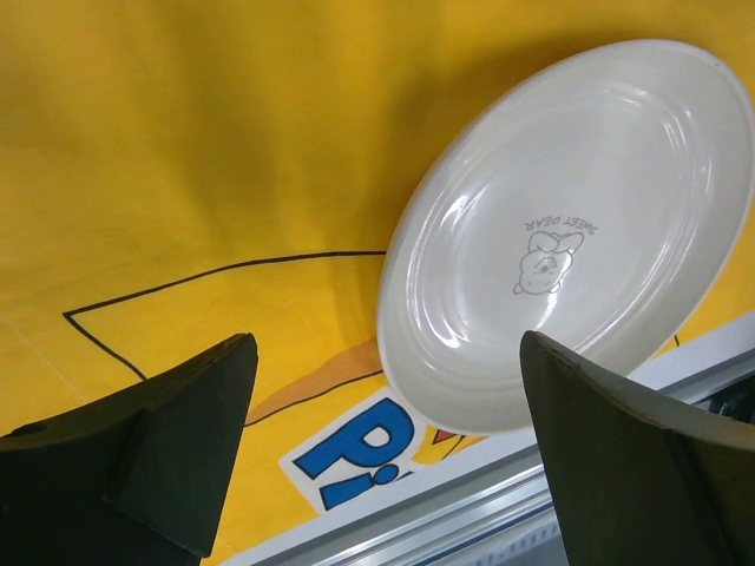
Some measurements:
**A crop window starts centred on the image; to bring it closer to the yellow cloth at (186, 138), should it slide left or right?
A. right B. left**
B

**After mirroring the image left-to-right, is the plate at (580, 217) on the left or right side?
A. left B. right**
A

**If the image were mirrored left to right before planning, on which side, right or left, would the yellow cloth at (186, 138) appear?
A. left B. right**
B

